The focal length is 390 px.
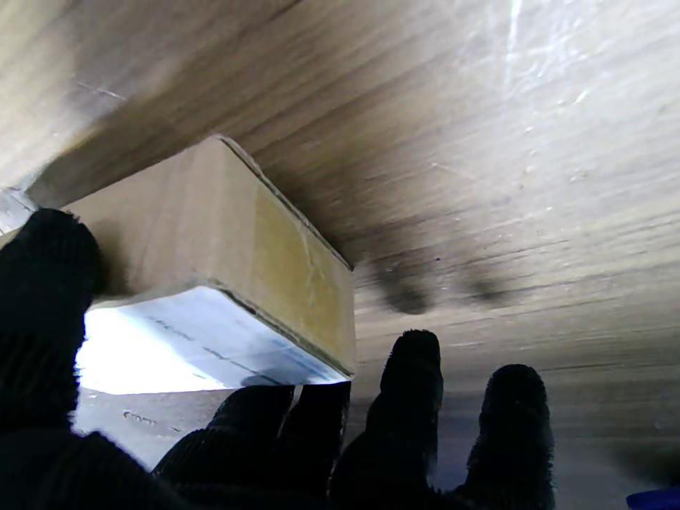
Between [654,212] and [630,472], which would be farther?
[630,472]

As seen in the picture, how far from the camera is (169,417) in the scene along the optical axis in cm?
33.7

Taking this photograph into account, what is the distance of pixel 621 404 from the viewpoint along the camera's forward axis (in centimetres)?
21.6

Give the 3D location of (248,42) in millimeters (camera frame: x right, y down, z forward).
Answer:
(-23, -54, 97)

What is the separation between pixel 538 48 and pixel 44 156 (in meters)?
0.156

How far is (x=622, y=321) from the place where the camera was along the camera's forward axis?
0.166m

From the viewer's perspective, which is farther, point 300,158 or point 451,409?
point 451,409

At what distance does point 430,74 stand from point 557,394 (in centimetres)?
18.9

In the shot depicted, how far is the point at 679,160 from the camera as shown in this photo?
0.112 metres

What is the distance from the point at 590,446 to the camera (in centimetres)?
26.2

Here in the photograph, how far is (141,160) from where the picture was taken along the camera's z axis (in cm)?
12.6

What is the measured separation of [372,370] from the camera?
0.726 feet

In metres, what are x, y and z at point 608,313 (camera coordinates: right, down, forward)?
(0.102, 0.023, 0.162)

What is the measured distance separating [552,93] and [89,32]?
0.120 metres

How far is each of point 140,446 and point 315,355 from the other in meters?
0.455

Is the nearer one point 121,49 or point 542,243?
point 121,49

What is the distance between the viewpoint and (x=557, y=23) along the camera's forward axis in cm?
9.0

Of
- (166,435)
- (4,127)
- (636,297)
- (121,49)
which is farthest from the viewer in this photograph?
(166,435)

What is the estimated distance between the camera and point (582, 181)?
0.392ft

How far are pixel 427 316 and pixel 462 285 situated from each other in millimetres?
26

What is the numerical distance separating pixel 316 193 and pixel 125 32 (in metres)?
0.070

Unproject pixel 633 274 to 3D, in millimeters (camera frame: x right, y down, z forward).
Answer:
(99, 7, 145)

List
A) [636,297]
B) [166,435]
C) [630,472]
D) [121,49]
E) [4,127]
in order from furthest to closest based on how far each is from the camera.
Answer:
[166,435] → [630,472] → [636,297] → [4,127] → [121,49]
